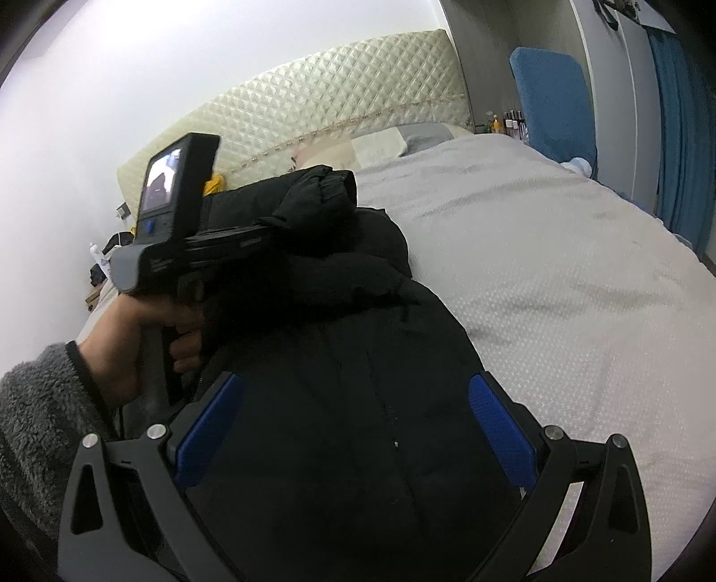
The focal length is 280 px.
Find a pale grey cover and give the pixel. (560, 268)
Find a blue chair and give the pixel. (554, 102)
Give the pixel coordinates of a sleeve cuff. (321, 197)
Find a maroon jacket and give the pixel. no maroon jacket in view
At which pixel can you see a large black padded jacket, and how far away, in millimeters? (339, 402), 213 millimetres
